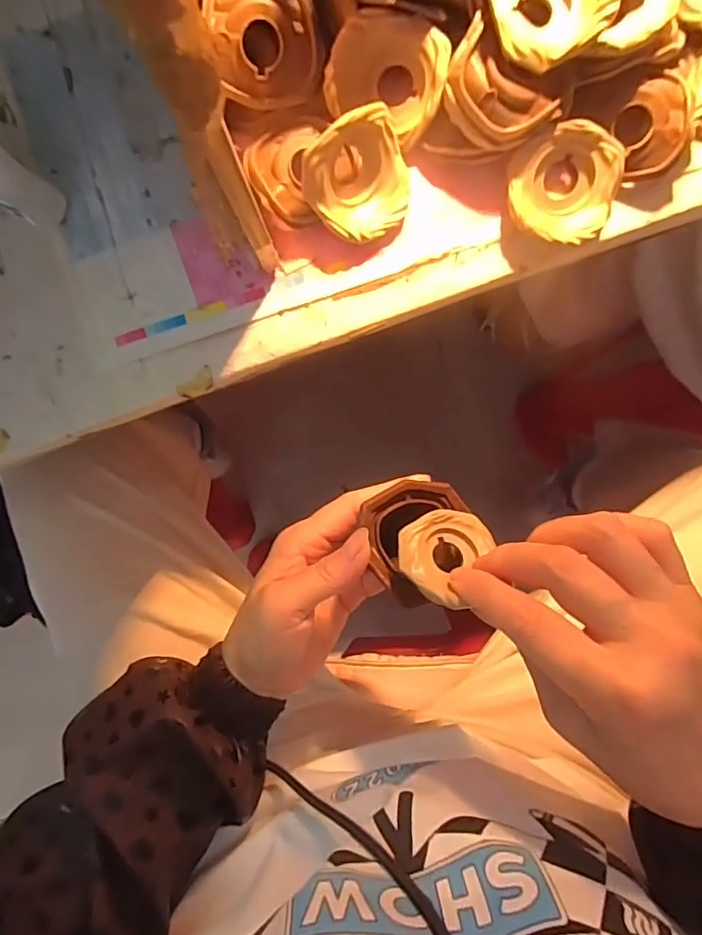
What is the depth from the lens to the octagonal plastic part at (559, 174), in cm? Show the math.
Edges: (566, 120), (566, 244)
True size across the view ≈ 5.7 cm
Size in the image = 244 - 120 = 124 px
Focal length ≈ 530 px
Depth = focal length * true size / size in the image = 530 * 5.7 / 124 = 24.4 cm
